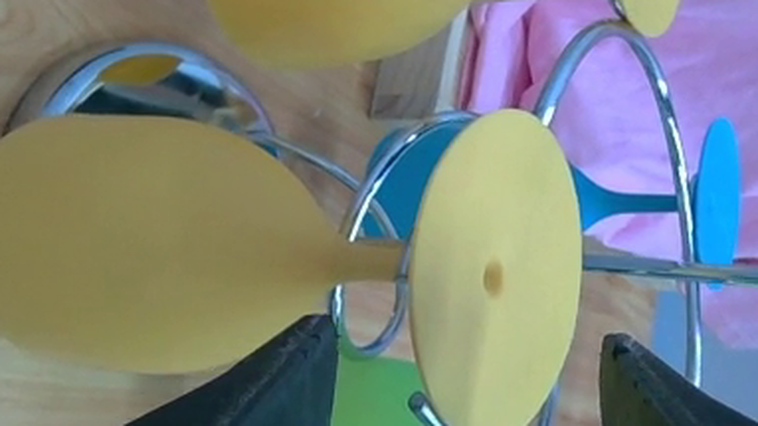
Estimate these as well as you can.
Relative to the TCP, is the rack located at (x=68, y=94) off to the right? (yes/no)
no

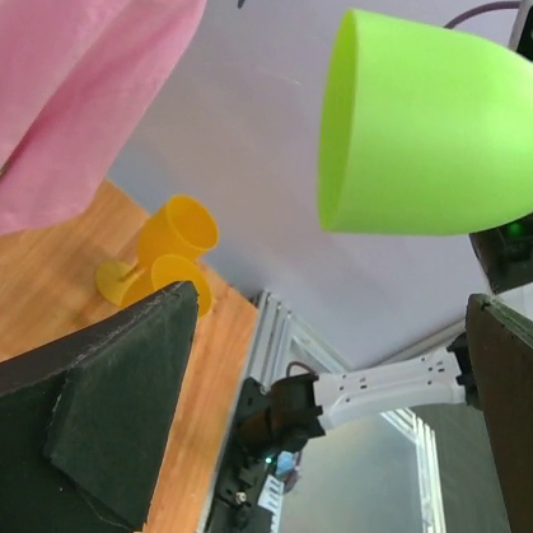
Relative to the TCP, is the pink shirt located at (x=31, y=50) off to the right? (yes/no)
no

